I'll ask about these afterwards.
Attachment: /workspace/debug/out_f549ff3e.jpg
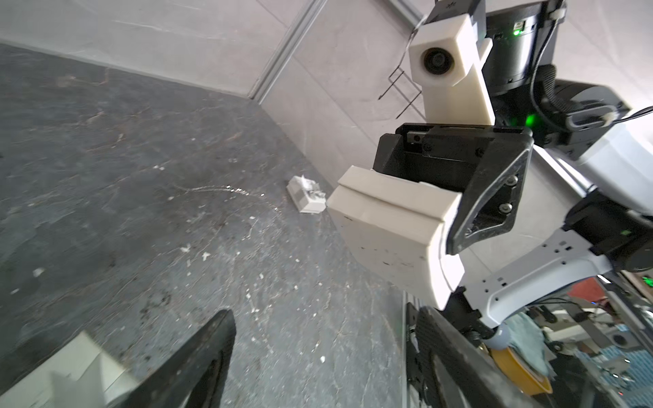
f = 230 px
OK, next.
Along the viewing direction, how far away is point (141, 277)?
9.0 inches
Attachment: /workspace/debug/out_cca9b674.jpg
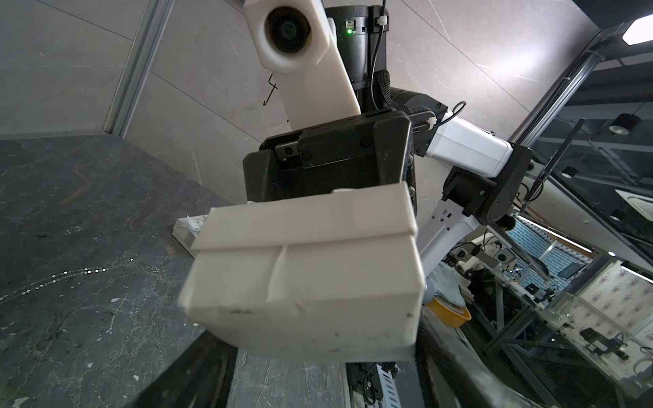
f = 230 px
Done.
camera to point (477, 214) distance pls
15.1 inches
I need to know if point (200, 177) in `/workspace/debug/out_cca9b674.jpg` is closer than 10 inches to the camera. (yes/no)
no
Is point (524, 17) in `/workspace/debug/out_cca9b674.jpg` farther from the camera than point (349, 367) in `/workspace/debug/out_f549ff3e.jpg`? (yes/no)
yes
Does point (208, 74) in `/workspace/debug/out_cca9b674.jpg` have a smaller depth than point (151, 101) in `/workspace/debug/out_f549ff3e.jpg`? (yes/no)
no
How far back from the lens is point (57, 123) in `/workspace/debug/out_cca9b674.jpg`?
20.1 inches
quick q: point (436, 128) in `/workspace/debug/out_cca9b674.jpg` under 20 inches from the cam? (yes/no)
yes
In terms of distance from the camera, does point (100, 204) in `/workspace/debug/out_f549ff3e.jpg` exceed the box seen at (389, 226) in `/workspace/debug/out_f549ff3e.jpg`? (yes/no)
yes
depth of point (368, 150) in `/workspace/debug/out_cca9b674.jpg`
5.5 inches
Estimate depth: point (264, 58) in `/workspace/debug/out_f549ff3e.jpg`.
28.5 inches
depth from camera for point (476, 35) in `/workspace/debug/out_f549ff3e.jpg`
5.6 inches
